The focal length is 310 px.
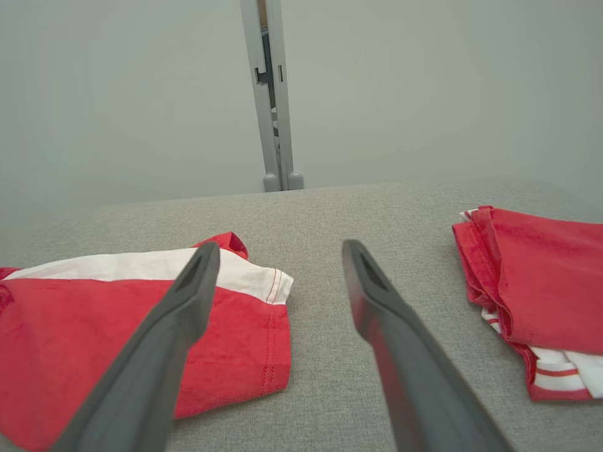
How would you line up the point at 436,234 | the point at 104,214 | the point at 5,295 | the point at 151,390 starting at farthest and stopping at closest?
the point at 104,214, the point at 436,234, the point at 5,295, the point at 151,390

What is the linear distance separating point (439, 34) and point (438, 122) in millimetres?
185

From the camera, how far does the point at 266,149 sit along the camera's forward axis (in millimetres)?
802

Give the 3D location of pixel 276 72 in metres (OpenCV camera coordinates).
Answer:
(-0.055, -0.348, 0.701)

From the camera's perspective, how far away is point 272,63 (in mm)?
691

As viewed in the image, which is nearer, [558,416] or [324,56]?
[558,416]

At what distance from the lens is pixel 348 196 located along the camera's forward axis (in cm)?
45.8

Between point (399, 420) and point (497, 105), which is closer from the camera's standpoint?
point (399, 420)

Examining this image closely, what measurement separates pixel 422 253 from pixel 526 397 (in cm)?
14.7

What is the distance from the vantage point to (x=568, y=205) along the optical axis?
1.382 ft

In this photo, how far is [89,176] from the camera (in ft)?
2.70

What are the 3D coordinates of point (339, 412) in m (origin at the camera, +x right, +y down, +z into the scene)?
(0.026, 0.126, 0.213)

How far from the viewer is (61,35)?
62.6 centimetres

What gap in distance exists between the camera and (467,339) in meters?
0.25

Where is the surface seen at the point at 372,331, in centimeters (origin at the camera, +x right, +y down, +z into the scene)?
(1.9, 2.8, 8.5)

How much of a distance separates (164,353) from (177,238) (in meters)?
0.34

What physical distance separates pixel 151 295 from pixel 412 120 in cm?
71.4

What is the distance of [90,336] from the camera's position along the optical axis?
22.1 cm

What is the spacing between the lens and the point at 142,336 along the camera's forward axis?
6.8cm

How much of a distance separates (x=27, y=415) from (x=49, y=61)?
801mm

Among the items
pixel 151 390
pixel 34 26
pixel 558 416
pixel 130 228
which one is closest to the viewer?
pixel 151 390

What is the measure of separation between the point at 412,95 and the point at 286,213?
0.50m

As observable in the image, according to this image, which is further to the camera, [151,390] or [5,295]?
[5,295]
